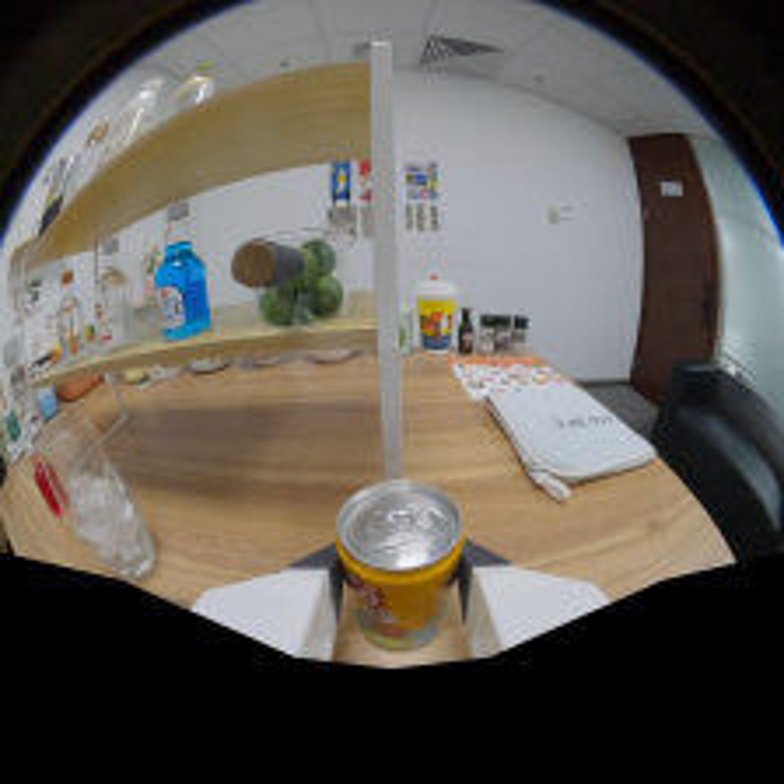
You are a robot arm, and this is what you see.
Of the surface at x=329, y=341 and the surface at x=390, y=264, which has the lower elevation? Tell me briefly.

The surface at x=329, y=341 is lower.

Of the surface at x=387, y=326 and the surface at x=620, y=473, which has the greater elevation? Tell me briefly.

It's the surface at x=387, y=326.

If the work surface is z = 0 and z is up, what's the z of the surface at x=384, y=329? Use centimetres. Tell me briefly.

It's 16.0 centimetres up.

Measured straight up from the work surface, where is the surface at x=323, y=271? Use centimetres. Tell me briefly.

It's 19.1 centimetres up.

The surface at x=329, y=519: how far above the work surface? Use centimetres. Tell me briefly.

Its height is 0.0 centimetres.

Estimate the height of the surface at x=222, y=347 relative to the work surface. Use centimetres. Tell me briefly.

It's 15.6 centimetres up.

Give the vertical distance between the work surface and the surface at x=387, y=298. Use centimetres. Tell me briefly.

Its height is 17.6 centimetres.

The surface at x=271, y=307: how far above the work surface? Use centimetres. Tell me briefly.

It's 17.4 centimetres up.

